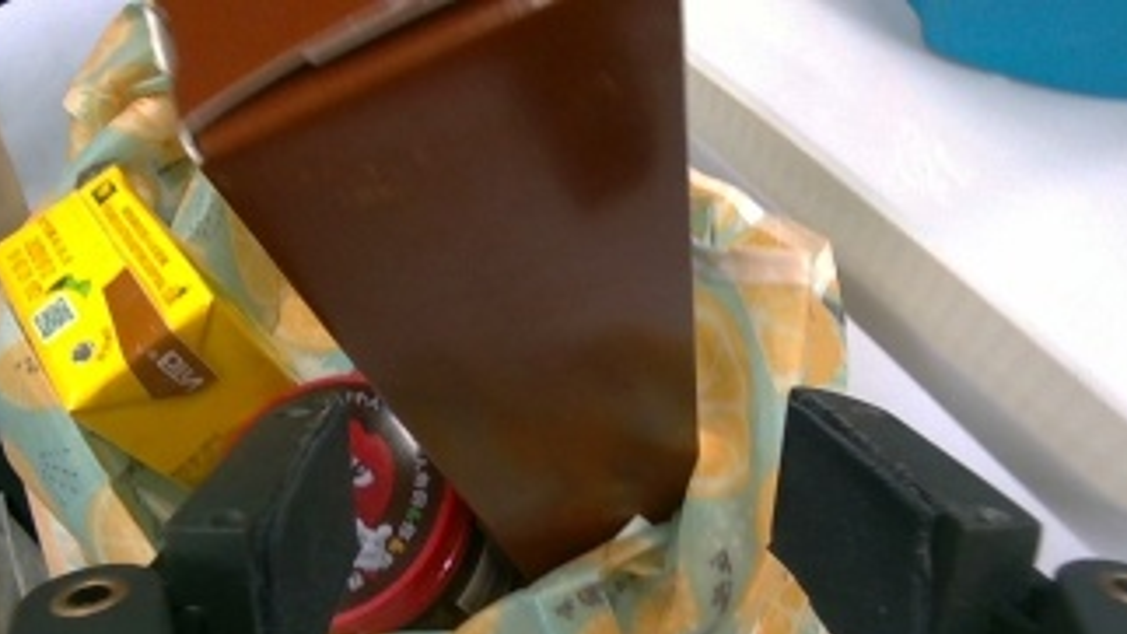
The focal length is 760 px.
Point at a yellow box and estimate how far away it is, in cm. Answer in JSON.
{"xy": [162, 366], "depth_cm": 17.5}
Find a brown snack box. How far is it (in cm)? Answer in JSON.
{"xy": [439, 141], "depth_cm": 8.0}
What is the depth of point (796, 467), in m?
0.097
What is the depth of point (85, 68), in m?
0.257
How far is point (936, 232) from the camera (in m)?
0.257
